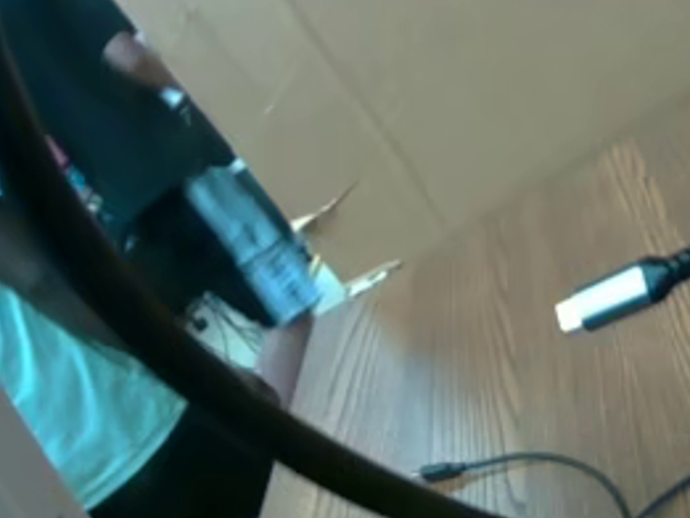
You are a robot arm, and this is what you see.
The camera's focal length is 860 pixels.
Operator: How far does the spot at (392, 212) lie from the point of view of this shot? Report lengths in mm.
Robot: about 1008 millimeters
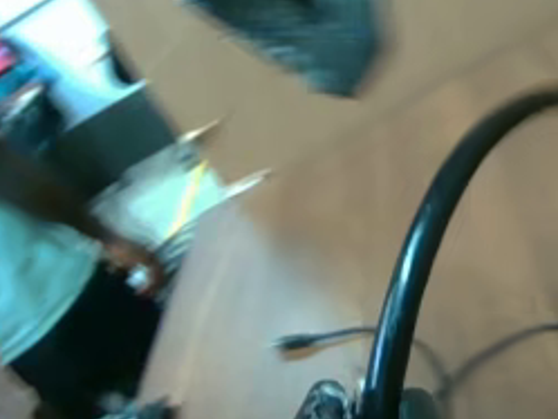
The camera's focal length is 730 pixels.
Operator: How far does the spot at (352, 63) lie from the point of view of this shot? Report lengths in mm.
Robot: about 131 millimeters
